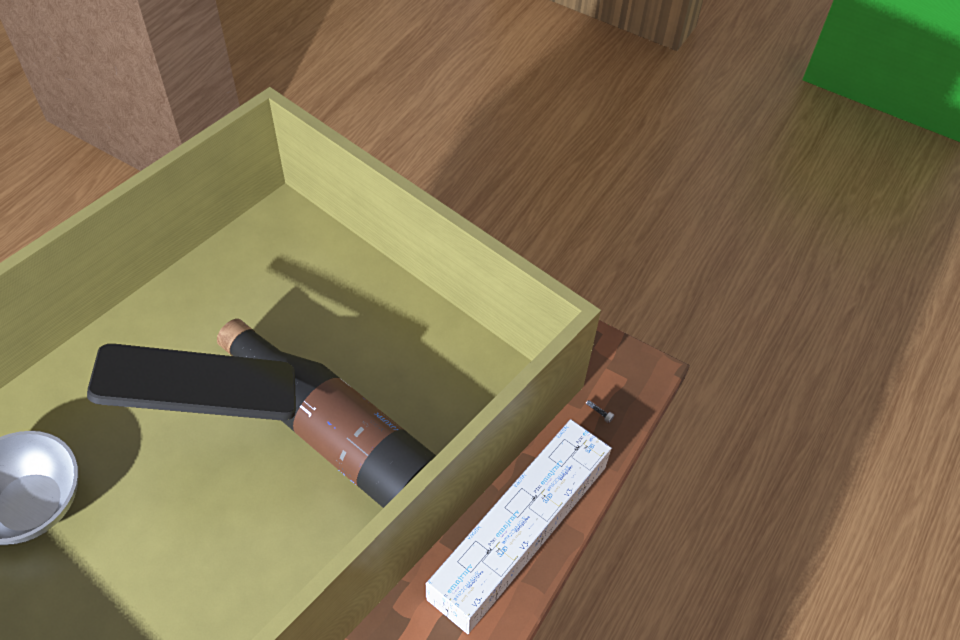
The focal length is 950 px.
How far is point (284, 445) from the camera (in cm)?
82.5
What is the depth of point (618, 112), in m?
2.341
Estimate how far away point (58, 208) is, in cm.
210.2
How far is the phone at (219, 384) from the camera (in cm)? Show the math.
Real size ≈ 15.3 cm
Edge pixels: (92, 372), (295, 392)
Size in the image = √((295 - 92)² + (392 - 372)²) = 204 px
Depth = focal length × real size / size in the image = 950 × 15.3 / 204 = 71.2 cm
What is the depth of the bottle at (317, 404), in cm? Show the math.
Real size ≈ 5.8 cm
Edge pixels: (295, 431), (340, 378)
Size in the image = √((340 - 295)² + (431 - 378)²) = 70 px
Depth = focal length × real size / size in the image = 950 × 5.8 / 70 = 78.7 cm
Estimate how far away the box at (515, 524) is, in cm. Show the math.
Real size ≈ 19.0 cm
Edge pixels: (443, 613), (590, 434)
Size in the image = √((590 - 443)² + (613 - 434)²) = 232 px
Depth = focal length × real size / size in the image = 950 × 19.0 / 232 = 77.8 cm
